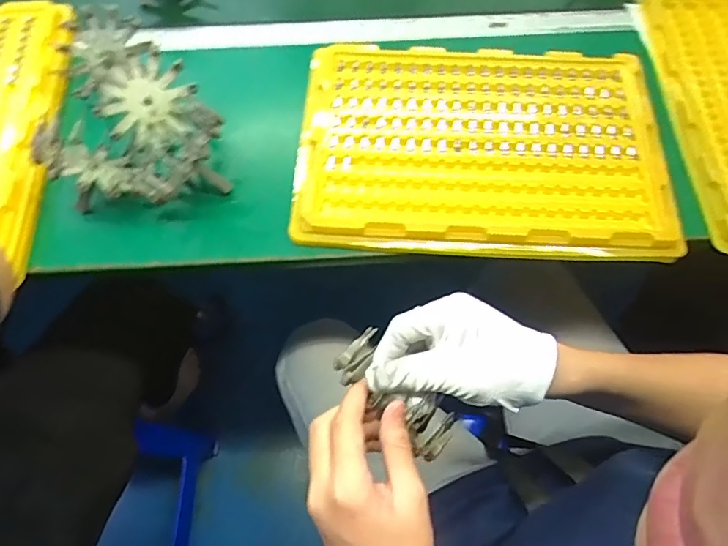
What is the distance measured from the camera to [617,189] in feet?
1.66

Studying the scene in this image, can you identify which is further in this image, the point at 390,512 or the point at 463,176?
the point at 463,176

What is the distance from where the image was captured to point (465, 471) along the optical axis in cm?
56.4

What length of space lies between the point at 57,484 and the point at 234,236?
1.131 feet

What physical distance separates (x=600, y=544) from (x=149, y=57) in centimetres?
57.5

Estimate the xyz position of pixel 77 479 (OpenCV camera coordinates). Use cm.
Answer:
(-33.2, 23.9, 59.1)

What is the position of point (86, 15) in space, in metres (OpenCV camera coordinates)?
(-0.299, -0.277, 0.550)

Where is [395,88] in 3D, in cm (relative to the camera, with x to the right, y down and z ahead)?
(3.5, -20.4, 56.7)

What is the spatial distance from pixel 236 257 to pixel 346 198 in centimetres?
12.3

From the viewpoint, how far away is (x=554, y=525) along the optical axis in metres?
0.38

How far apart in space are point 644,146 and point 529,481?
1.183ft

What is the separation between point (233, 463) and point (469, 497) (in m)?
0.78

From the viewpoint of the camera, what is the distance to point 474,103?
559 mm

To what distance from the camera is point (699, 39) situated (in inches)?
23.07

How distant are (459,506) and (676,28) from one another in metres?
0.58

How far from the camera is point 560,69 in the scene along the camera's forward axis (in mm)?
564

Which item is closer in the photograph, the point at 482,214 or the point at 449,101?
the point at 482,214

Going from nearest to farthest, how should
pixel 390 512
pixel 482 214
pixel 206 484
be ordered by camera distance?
pixel 390 512 → pixel 482 214 → pixel 206 484

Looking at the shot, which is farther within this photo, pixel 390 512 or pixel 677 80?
pixel 677 80

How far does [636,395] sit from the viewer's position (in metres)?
0.37

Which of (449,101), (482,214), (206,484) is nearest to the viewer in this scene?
(482,214)

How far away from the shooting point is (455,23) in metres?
0.64

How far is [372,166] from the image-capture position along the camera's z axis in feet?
1.76
